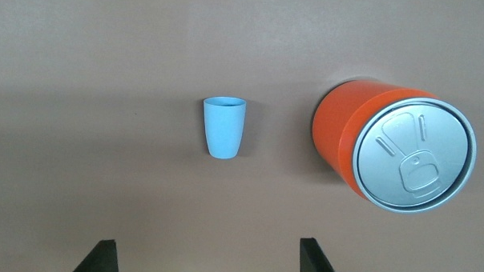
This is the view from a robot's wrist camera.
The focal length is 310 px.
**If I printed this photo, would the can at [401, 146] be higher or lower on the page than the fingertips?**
In the photo, the can at [401, 146] appears higher than the fingertips.

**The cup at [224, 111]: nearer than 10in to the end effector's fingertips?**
No

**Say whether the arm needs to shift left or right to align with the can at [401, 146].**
Easy: right.

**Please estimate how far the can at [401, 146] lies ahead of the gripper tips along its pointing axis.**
25.0cm in the pointing direction.

